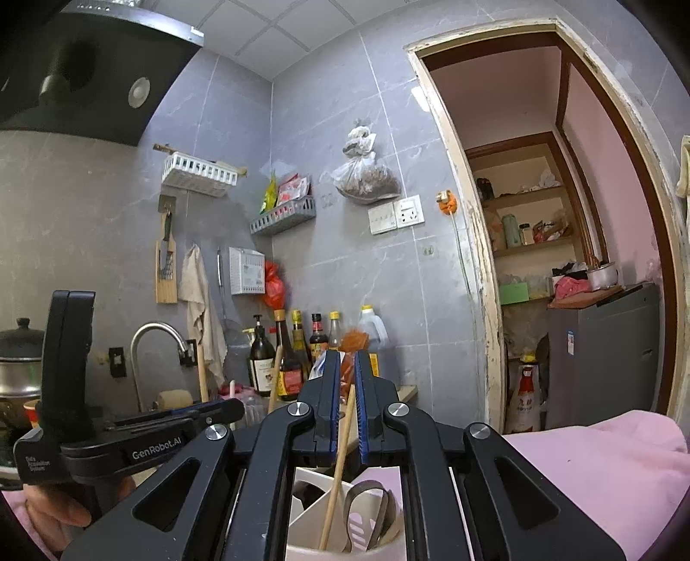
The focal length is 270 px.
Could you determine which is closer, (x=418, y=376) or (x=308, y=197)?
(x=418, y=376)

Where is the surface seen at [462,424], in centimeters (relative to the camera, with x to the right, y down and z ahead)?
(33.8, 38.4, 62.0)

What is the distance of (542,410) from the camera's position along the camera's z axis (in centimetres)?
112.5

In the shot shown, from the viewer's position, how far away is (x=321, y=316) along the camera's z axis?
0.891 m

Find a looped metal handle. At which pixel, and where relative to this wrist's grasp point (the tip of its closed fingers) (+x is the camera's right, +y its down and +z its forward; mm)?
(371,496), offset (17, 96, 0)

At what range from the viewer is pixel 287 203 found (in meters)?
0.844

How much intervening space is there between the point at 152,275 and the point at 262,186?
61.1 cm

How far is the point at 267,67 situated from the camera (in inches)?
40.37

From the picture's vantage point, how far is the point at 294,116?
39.71 inches

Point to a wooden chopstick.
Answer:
(341,453)

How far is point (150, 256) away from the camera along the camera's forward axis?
621 mm

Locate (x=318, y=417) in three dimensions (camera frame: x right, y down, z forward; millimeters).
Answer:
(-7, 40, 75)

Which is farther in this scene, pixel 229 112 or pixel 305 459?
pixel 229 112

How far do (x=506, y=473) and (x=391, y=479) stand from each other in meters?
0.306

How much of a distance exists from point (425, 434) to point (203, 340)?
29.89 inches

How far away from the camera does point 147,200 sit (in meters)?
0.615

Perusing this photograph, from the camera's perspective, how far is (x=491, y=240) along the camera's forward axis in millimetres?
1668

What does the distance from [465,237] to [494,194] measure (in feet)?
4.706

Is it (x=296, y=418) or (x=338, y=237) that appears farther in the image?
(x=338, y=237)
